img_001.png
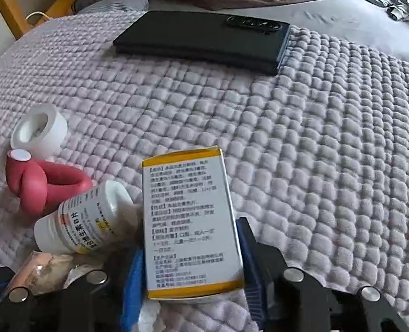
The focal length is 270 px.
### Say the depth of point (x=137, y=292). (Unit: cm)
8.0

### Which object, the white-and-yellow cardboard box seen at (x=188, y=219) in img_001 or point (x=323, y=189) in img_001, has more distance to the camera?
point (x=323, y=189) in img_001

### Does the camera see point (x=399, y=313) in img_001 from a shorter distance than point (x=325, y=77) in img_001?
yes

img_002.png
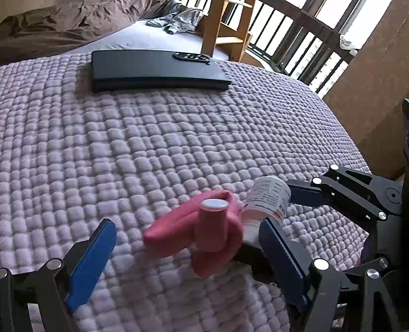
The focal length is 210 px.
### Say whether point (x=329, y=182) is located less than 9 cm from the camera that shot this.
no

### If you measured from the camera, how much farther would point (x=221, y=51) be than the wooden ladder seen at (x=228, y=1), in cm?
47.7

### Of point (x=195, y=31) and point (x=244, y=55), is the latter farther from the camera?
yes

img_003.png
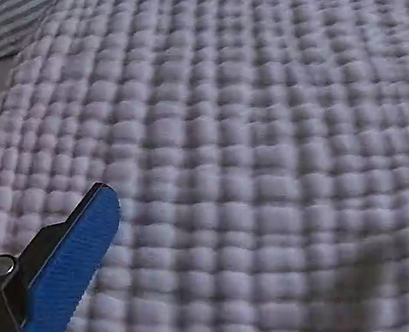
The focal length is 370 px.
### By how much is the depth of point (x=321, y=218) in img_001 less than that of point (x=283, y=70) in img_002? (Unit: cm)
157.0

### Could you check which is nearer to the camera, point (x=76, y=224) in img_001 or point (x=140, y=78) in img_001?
point (x=76, y=224) in img_001

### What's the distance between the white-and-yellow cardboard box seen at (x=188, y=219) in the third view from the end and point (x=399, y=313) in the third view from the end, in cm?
12.1

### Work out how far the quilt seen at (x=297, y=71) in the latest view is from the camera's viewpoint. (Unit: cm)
10.9

